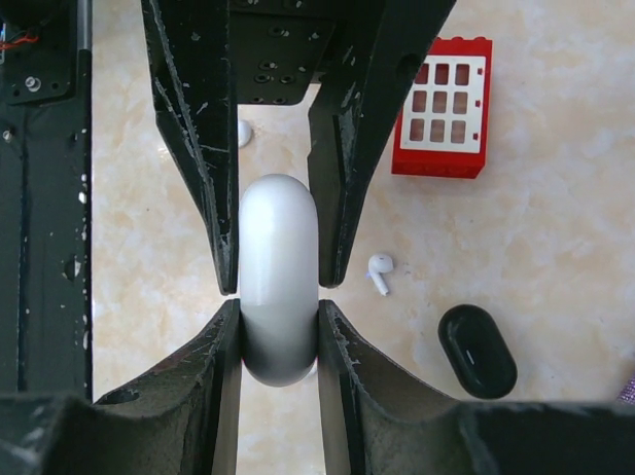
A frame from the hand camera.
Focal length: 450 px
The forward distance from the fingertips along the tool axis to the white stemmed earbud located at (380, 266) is 4.9 inches.
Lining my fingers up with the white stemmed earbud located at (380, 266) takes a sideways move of 2.7 inches right.
